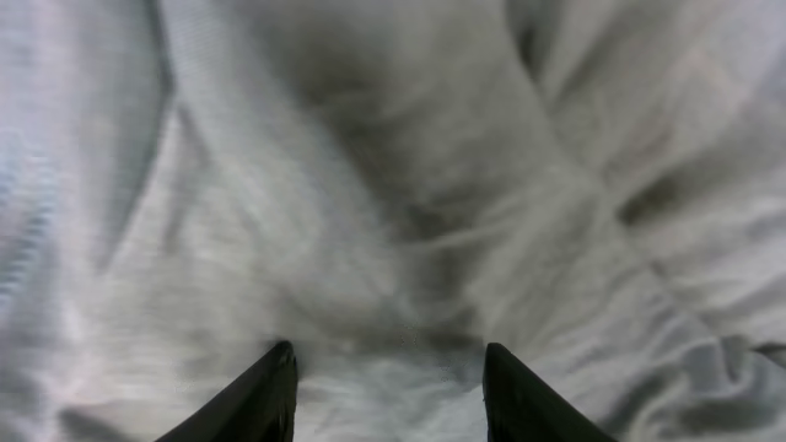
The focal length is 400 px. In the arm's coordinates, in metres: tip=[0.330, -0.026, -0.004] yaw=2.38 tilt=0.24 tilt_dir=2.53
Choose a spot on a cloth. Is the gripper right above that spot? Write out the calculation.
Cloth: at (399, 182)
Where the gripper would land: (381, 334)
Gap right in the picture: about 0.004 m
Gap up in the picture: about 0.041 m
Picture right, in the arm's axes = (cos(yaw), sin(yaw)) = (cos(2.38), sin(2.38)) = (-0.724, 0.690)
Picture up, in the arm's axes = (-sin(yaw), cos(yaw)) = (-0.690, -0.724)
Move = gap right * picture right + gap up * picture up = 0.004 * (-0.724, 0.690) + 0.041 * (-0.690, -0.724) = (-0.031, -0.027) m
Goal = tip + move = (0.330, -0.026) + (-0.031, -0.027) = (0.299, -0.053) m
Length of the move = sqrt((-0.031)^2 + (-0.027)^2) = 0.041 m
Lined up (within 0.02 m)? 0.041 >= 0.02, so no
